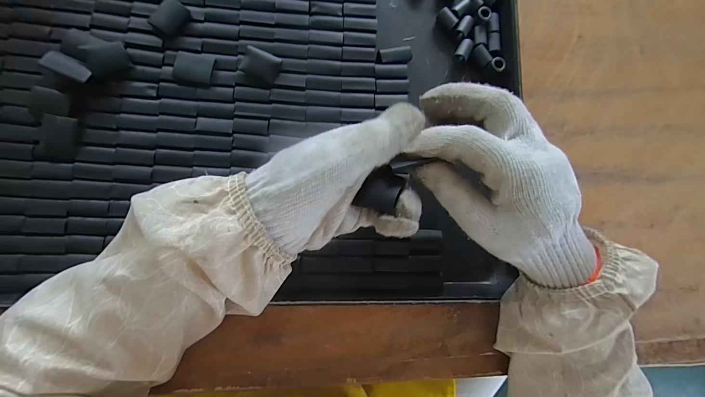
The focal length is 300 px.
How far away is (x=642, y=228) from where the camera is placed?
0.307 meters

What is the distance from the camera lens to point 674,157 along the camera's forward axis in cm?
32.1

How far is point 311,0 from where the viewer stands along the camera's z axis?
0.942 ft

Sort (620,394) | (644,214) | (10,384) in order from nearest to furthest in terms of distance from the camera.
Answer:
(10,384), (620,394), (644,214)

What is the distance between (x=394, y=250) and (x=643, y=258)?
0.170 meters

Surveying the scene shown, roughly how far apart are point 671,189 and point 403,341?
0.321 metres

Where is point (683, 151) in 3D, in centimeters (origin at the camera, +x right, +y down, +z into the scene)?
(35.6, -5.1, 32.3)

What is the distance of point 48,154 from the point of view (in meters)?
0.249

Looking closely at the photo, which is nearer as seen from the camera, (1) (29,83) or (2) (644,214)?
(1) (29,83)

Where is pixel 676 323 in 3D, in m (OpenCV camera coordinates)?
(0.322, 0.123, 0.298)

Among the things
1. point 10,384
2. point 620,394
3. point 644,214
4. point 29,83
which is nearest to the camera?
point 10,384

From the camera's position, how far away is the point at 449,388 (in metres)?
0.406

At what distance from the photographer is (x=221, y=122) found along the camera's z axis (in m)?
0.265

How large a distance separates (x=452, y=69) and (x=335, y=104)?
5.10 inches

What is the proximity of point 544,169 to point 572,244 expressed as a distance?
0.056 m

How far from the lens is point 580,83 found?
321mm

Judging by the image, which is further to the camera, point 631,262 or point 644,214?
point 644,214

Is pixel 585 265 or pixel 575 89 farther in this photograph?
pixel 575 89

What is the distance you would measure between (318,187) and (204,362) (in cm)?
20.3

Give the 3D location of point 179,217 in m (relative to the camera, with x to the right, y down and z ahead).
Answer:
(-0.094, 0.010, 0.164)

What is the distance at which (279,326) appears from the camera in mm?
266

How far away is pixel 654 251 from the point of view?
1.003 ft

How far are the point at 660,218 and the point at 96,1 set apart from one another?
1.911 ft
